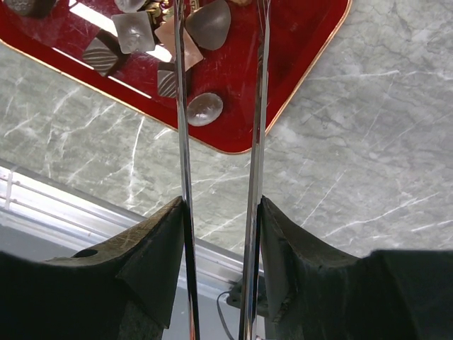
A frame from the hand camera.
[request] Where does the red tray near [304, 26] sit, left or right, with respect to the gripper?
[reply] Should be right.
[request] I'd like the distance from the camera to the red tray. Answer in inches.
[reply] It's about 8.5 inches away.
[request] State the distance between the gripper fingertips and the chocolate near [102, 54]. Answer in inches.
[reply] 6.3 inches away.
